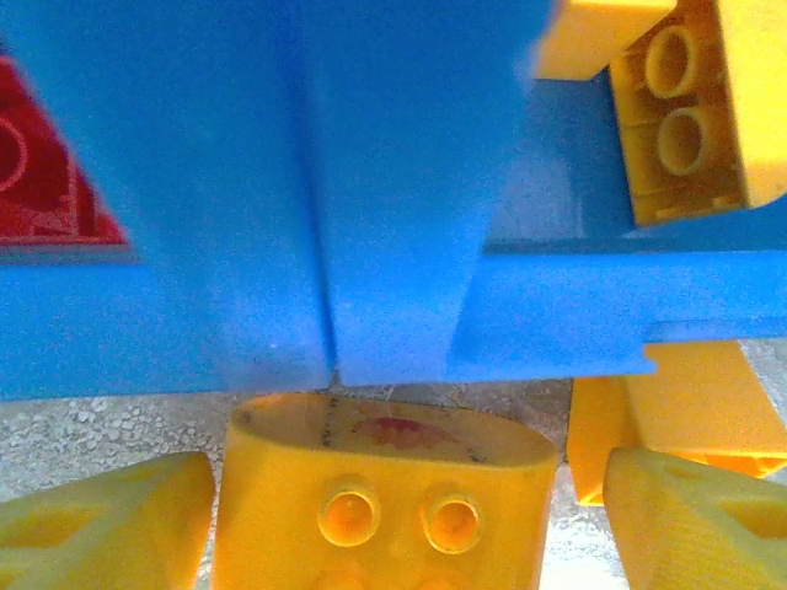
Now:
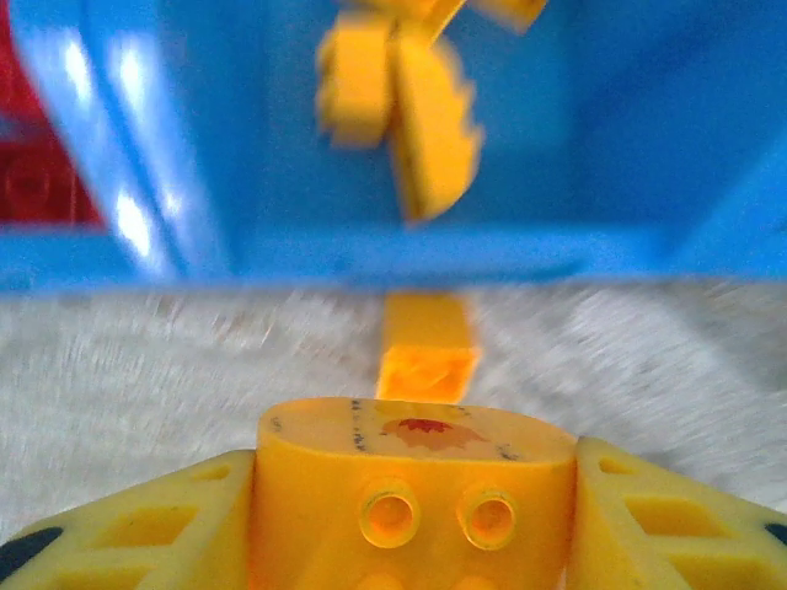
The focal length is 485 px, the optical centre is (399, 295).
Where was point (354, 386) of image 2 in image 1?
hidden
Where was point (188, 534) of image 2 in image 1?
on the gripper
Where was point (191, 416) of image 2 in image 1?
hidden
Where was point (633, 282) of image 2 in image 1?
out of view
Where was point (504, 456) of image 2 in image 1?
on the gripper
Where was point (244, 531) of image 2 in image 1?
on the gripper
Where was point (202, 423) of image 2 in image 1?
hidden
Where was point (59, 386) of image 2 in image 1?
[59, 472]
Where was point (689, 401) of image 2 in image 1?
out of view
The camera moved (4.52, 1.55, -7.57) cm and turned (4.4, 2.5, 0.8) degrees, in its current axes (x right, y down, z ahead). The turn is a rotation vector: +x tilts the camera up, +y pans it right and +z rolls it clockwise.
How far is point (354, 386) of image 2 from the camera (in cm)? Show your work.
In image 1: hidden, so can't triangulate
Depth by eye ~ 19.1 cm
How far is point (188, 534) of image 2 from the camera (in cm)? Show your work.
In image 1: it moves with the camera, so can't triangulate
Depth by eye ~ 6.2 cm
